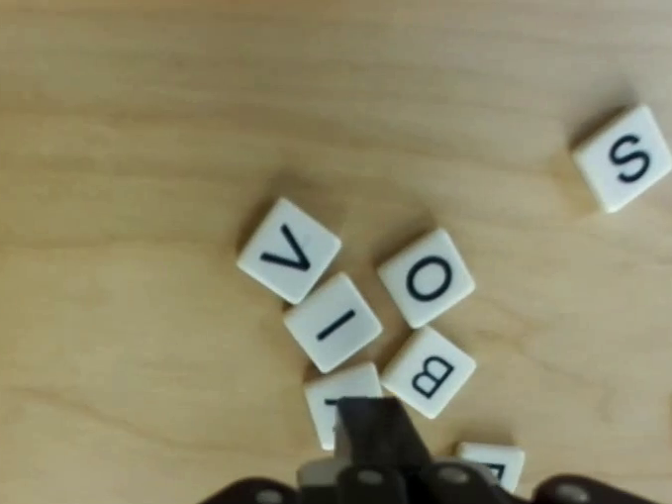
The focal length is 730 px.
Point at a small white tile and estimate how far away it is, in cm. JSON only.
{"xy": [623, 157], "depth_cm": 17.0}
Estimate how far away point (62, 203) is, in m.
0.160
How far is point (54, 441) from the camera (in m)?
0.179
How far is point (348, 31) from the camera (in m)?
0.157
